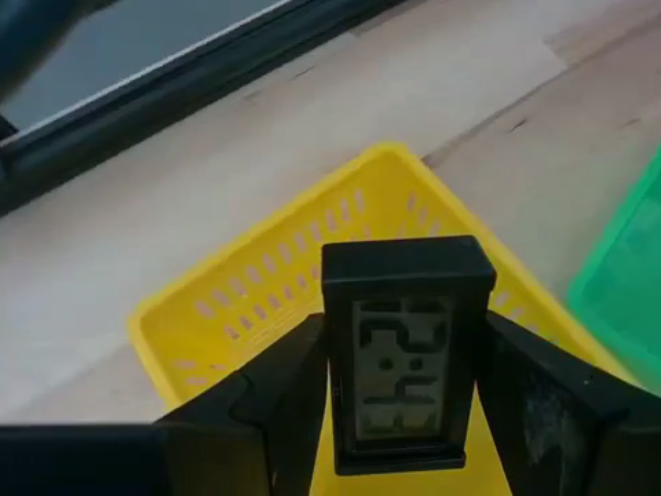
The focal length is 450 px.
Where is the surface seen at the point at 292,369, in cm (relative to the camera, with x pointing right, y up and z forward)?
(-0.6, -2.0, 7.4)

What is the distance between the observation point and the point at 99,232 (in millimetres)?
224

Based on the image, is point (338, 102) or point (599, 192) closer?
point (599, 192)

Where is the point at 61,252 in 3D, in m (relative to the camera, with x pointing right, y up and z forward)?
(-0.128, -0.002, 0.222)

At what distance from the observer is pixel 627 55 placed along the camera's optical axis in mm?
237

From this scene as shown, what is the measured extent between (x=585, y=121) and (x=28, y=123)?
0.299 m

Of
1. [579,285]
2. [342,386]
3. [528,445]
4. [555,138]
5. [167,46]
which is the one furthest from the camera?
[167,46]

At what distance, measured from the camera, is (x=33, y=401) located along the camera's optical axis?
19.6 centimetres

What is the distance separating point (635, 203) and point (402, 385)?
108 mm

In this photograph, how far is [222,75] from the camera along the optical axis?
24.0cm

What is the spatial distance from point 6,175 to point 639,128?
0.312 metres

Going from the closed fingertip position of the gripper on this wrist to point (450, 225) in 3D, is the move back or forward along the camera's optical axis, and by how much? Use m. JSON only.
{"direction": "forward", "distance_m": 0.045}

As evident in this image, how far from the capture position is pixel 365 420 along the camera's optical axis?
106 mm

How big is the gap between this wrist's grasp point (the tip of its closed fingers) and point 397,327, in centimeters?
1.6

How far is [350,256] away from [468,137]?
15.9cm

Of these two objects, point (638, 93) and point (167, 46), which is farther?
point (167, 46)

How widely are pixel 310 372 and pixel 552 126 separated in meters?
0.205

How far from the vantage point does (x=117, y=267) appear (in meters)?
0.217

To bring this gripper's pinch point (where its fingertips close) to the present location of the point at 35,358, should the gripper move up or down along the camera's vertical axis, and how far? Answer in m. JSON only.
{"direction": "down", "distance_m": 0.029}

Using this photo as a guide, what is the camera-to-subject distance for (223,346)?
179 mm

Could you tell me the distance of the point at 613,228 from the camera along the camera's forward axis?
0.142m

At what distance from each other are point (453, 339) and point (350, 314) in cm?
2.4

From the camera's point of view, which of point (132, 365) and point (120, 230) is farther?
point (120, 230)

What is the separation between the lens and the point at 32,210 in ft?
0.761

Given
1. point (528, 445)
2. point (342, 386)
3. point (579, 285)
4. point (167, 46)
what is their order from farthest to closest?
point (167, 46) → point (579, 285) → point (342, 386) → point (528, 445)

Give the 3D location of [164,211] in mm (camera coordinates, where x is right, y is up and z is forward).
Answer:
(-81, 18, 225)

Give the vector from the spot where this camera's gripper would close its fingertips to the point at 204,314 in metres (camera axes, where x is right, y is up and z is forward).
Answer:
(-0.064, -0.004, 0.057)
